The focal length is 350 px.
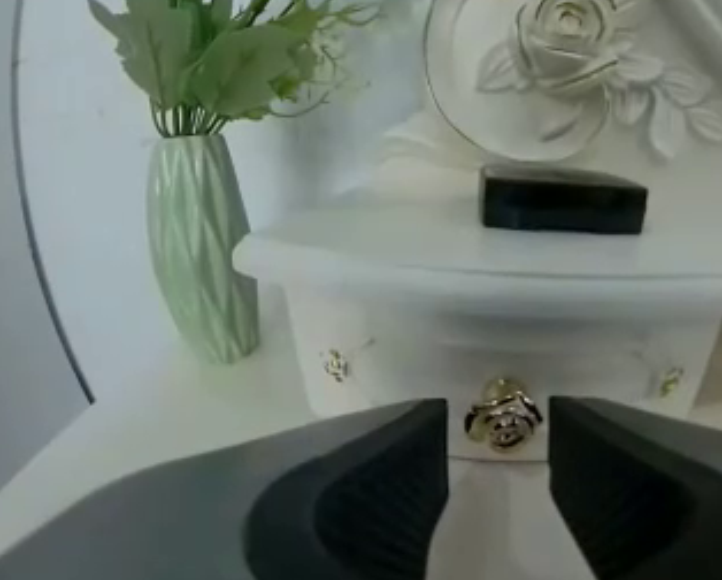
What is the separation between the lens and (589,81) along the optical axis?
5.44 inches

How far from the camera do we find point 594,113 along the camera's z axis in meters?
0.150

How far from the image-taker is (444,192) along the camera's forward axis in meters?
0.198

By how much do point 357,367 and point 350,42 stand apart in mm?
153

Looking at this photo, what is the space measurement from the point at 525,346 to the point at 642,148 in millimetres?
162

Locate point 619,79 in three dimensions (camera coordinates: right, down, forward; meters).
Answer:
(0.142, -0.122, 0.136)

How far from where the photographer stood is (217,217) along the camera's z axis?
0.180 m

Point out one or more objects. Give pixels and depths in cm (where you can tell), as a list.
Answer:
- black box [566,201]: 10.1 cm
- gold rose knob [504,413]

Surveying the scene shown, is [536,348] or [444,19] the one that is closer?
[536,348]

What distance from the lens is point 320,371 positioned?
137 millimetres

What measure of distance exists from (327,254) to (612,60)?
0.587ft

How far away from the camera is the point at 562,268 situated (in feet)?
0.275

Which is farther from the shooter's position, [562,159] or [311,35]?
[562,159]

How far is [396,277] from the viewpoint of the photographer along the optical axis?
93 millimetres

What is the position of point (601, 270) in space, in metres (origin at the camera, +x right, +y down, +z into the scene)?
(0.065, -0.003, 0.080)

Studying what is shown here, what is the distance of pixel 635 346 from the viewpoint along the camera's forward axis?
9.7 centimetres

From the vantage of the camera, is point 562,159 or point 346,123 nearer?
point 562,159

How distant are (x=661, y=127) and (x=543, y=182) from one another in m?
0.133
